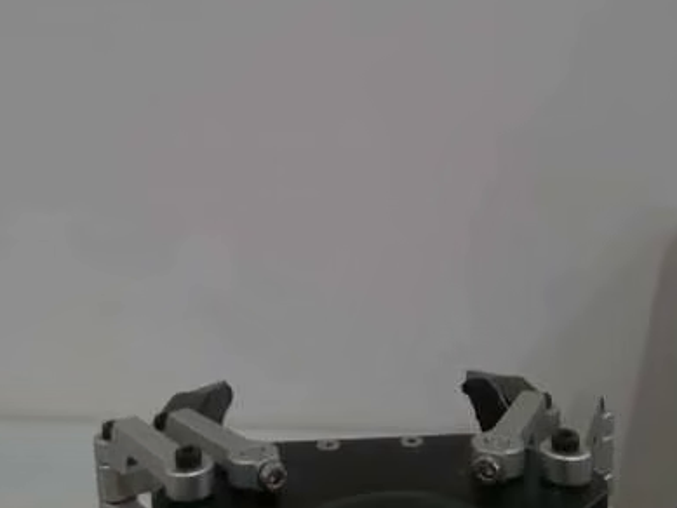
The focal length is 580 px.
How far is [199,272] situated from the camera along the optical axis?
0.536 meters

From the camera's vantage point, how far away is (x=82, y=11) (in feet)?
1.605

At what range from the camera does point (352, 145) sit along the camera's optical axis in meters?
0.517

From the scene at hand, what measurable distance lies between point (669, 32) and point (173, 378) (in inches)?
21.68

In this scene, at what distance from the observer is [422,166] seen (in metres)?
0.521

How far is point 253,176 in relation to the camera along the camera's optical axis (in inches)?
20.47

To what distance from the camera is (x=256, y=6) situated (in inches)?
19.37

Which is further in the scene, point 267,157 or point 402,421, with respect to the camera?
point 402,421

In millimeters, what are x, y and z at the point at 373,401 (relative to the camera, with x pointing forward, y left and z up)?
(563, -33, -144)

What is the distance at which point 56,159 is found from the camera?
0.512 m

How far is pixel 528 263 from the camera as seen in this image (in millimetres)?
539

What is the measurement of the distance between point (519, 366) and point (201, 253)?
32.3 centimetres

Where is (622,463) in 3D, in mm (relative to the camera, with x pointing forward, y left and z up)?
(574, -281, -208)

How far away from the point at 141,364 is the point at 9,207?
191 mm

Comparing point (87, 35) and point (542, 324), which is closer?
point (87, 35)

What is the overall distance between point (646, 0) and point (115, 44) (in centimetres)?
46.2

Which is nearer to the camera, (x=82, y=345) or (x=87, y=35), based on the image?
(x=87, y=35)

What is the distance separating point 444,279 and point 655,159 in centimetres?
21.6

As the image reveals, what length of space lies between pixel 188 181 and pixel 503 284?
30.7 centimetres

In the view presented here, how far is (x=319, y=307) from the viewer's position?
1.787 feet

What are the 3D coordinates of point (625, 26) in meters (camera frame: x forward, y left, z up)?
(0.502, -0.248, 0.197)
